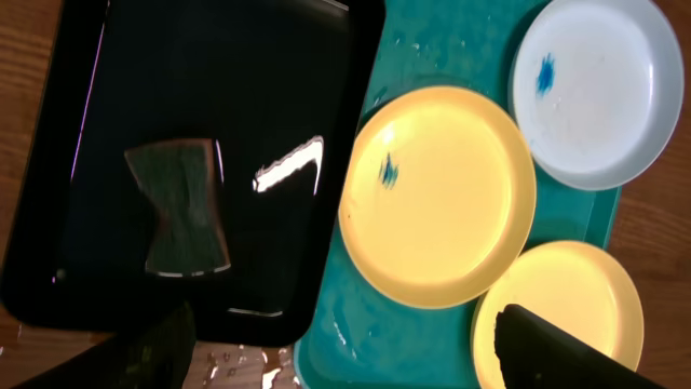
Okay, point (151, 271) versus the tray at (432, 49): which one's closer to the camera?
point (151, 271)
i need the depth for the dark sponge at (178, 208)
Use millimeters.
235 mm
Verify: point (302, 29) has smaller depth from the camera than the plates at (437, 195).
yes
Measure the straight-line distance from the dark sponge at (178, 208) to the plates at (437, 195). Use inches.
8.2 in
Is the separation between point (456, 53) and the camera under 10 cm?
no
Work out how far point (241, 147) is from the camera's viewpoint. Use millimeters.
264 mm
